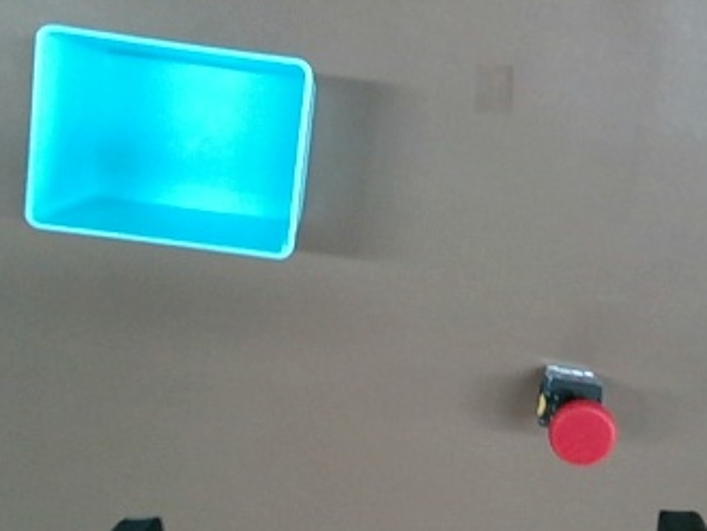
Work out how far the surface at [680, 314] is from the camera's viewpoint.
approx. 0.523 meters

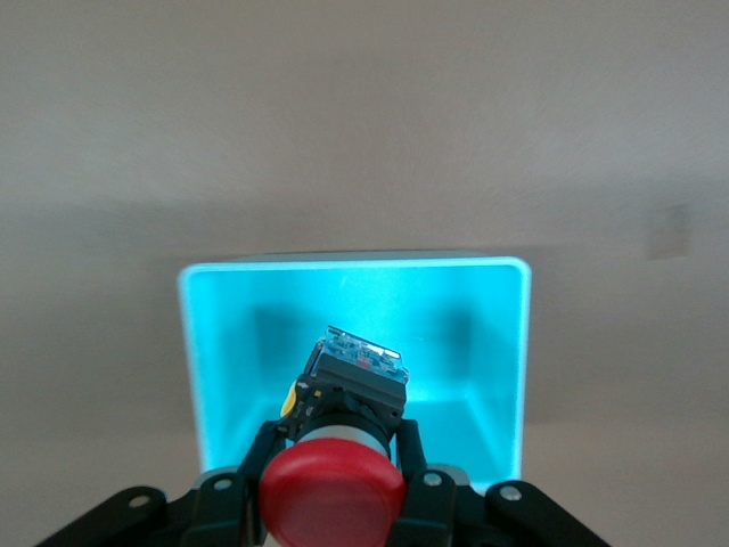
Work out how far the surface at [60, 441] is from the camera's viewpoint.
approx. 0.277 meters

